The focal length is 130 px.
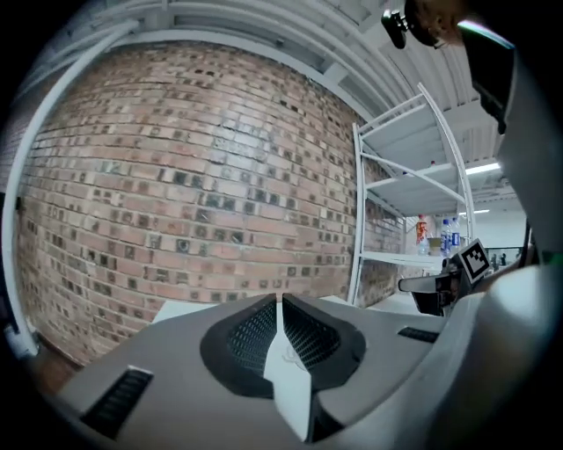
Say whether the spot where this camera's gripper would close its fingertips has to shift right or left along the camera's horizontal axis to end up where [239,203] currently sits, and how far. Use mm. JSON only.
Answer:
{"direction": "left", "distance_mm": 174}

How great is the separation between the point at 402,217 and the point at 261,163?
1.52 metres

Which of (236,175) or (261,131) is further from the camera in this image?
(261,131)

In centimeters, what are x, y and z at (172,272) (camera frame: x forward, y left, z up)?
(38.6, 39.5, -17.6)

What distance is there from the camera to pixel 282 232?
58.0 cm

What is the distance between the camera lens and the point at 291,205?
1.990 ft

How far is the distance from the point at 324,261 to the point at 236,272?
1.457ft

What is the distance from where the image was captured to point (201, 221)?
0.44m

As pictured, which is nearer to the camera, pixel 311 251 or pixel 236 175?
pixel 236 175

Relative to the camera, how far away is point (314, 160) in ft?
2.25

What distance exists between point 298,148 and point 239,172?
351mm

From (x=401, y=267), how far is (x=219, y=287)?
173.9 cm

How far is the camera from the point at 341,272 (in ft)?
2.39

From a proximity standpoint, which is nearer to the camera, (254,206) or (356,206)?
(254,206)

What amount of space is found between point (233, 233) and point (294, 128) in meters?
0.64

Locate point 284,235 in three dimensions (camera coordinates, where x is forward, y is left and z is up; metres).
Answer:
(0.582, -0.012, -0.051)

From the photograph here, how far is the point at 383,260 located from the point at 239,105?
107.6cm

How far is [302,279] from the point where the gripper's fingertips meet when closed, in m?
0.55

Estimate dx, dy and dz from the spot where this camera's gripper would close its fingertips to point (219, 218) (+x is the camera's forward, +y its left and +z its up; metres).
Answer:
(0.363, 0.243, 0.073)

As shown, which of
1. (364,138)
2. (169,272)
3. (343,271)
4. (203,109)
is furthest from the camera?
(364,138)

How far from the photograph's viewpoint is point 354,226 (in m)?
0.80

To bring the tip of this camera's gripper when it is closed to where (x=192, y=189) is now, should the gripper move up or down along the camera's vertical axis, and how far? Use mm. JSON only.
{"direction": "up", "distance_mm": 181}

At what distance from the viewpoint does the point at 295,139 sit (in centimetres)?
64.1

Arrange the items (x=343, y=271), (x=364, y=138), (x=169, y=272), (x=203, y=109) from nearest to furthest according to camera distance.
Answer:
(x=169, y=272) → (x=203, y=109) → (x=343, y=271) → (x=364, y=138)

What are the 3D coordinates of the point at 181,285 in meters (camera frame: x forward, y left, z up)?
(0.395, 0.369, -0.228)

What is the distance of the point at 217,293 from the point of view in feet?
1.47

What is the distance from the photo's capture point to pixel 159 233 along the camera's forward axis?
1.231 feet
